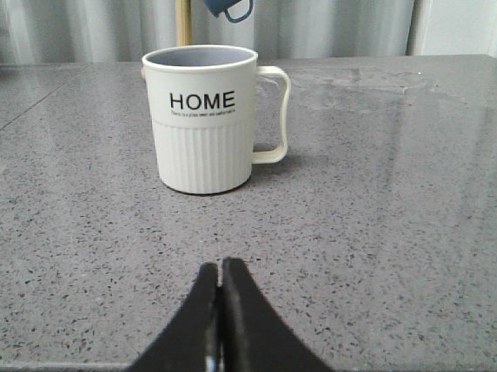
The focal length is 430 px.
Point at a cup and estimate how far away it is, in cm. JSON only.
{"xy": [204, 119], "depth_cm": 29.1}
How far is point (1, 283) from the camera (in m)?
0.24
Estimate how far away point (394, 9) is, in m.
0.74
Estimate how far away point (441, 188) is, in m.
0.32
